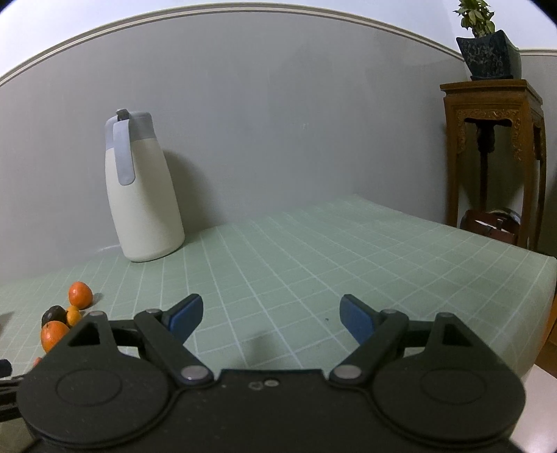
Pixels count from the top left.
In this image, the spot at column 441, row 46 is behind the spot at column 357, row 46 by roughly 8.8 centimeters.
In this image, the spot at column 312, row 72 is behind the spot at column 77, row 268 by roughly 11.6 centimeters.
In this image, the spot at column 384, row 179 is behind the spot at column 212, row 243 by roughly 23.1 centimeters.
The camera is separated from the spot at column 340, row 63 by 57.3 centimeters.
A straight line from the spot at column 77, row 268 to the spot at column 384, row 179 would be 83.3 centimeters long.
